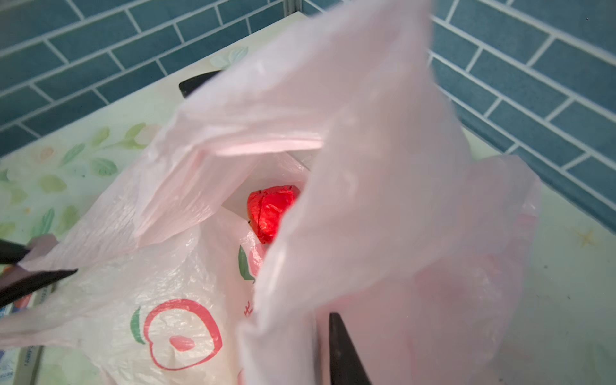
Operator: Tell me the distance between the camera and the surface at [155, 111]. (Unit: inches)
Robot: approx. 15.1 inches
Operator: Depth-wise, the surface at [118, 51] or the surface at [530, 68]: which comes first?
Robot: the surface at [530, 68]
Operator: How much distance separates the camera from the surface at [53, 57] (inches)?
Robot: approx. 13.7 inches
